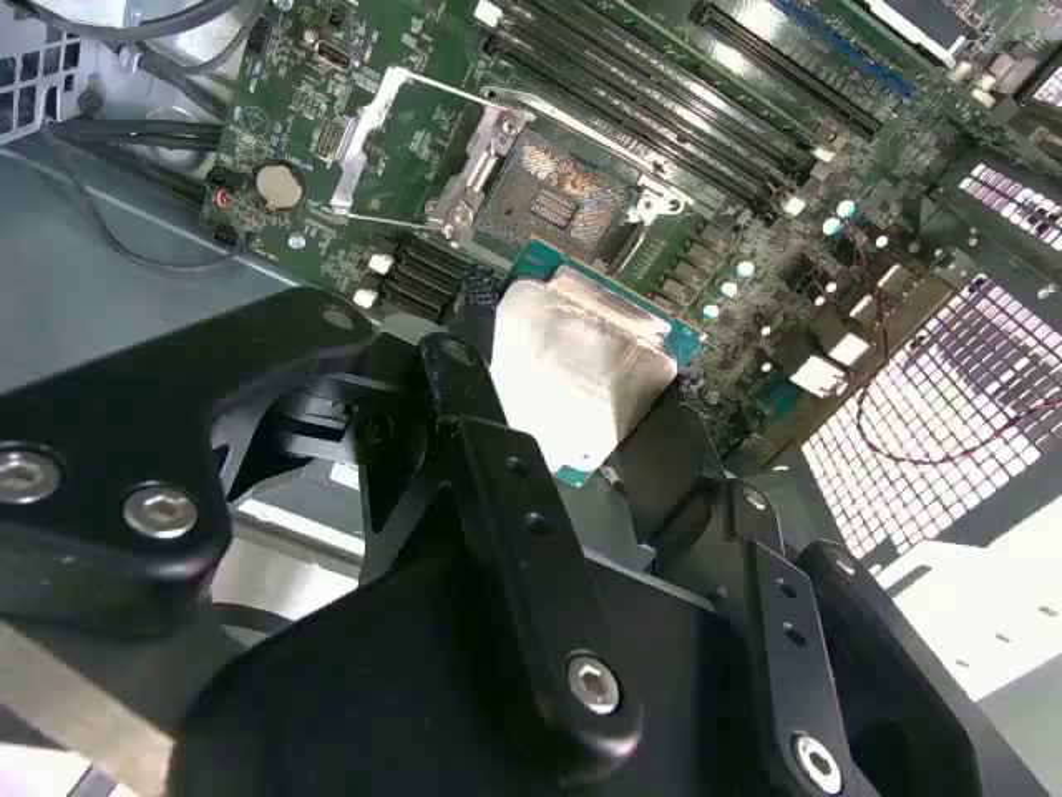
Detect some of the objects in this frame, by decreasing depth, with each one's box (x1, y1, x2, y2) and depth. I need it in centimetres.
- black RAM slot: [383, 286, 441, 320]; 32.5 cm
- black cable: [76, 141, 206, 206]; 31.4 cm
- black cable: [58, 134, 219, 153]; 29.5 cm
- green computer motherboard: [204, 0, 1062, 463]; 28.5 cm
- black cable: [53, 118, 224, 139]; 28.4 cm
- black cable: [141, 56, 229, 120]; 28.2 cm
- black RAM slot: [531, 0, 813, 179]; 28.0 cm
- black cable: [141, 0, 269, 76]; 27.9 cm
- black RAM slot: [516, 17, 788, 183]; 27.2 cm
- black RAM slot: [496, 30, 772, 209]; 26.8 cm
- black RAM slot: [694, 3, 883, 138]; 25.9 cm

